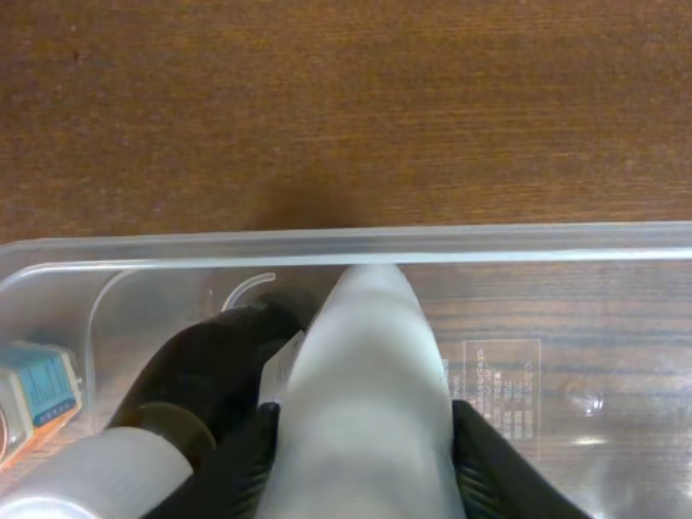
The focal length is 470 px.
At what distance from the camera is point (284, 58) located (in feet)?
0.590

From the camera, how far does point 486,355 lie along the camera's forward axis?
180 millimetres

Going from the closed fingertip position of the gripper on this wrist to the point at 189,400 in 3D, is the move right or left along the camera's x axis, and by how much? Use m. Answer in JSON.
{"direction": "left", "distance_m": 0.038}

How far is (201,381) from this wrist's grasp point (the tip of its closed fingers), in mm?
40

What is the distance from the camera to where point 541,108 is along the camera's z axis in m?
0.172

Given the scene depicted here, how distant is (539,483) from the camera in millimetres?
61

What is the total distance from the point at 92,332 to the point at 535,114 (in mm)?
194

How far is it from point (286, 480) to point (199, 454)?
3.3cm

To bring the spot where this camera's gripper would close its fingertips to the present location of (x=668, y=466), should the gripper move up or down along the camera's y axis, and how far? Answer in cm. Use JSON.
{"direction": "down", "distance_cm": 4.7}

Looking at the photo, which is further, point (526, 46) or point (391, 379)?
point (526, 46)

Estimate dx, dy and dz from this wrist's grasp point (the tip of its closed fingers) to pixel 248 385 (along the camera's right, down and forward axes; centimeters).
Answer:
(-2.8, -0.2, 2.4)

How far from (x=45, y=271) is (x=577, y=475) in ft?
0.628

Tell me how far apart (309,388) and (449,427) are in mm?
25

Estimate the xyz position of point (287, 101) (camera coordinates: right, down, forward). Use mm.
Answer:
(-22, -60, 181)

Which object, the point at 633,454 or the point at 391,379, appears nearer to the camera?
the point at 391,379

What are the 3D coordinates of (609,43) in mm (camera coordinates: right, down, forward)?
(98, -80, 168)

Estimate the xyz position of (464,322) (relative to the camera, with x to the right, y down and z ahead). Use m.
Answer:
(0.046, 0.024, 0.180)

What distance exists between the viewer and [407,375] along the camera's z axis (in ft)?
0.248

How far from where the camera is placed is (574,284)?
6.89 inches

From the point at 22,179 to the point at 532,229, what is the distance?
0.203m

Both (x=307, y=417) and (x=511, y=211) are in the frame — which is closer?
(x=307, y=417)

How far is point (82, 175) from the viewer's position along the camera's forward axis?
0.624 ft

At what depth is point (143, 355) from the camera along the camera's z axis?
0.632 feet

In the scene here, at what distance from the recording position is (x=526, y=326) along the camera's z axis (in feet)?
0.583

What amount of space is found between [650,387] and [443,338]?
83 mm
